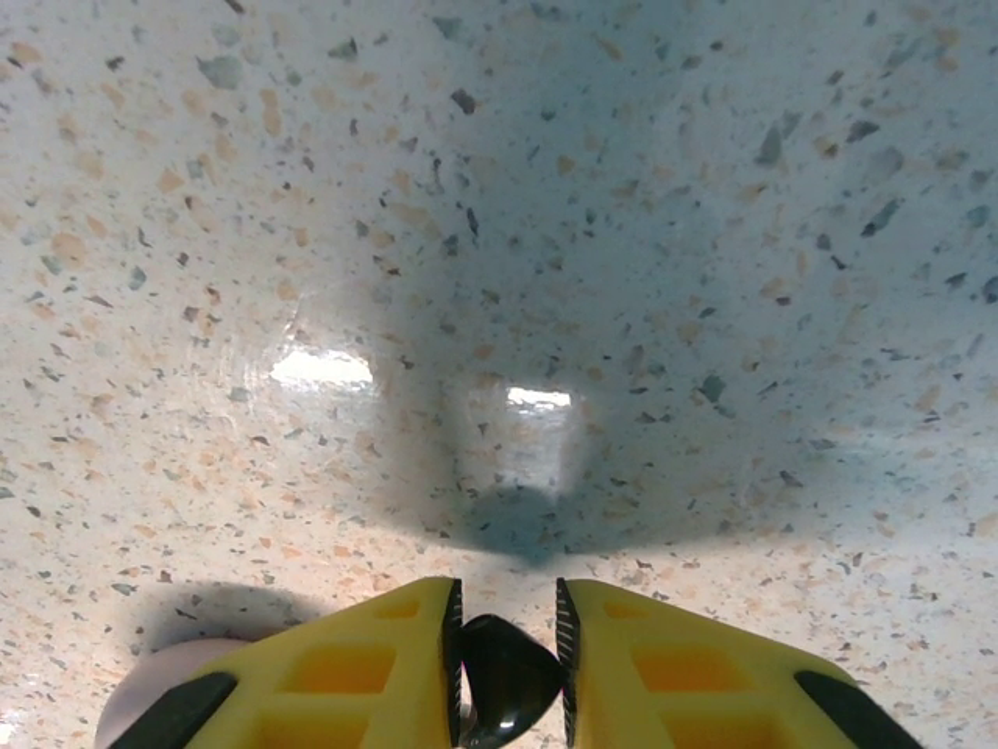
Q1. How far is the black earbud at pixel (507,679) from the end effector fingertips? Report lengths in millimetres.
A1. roughly 10 mm

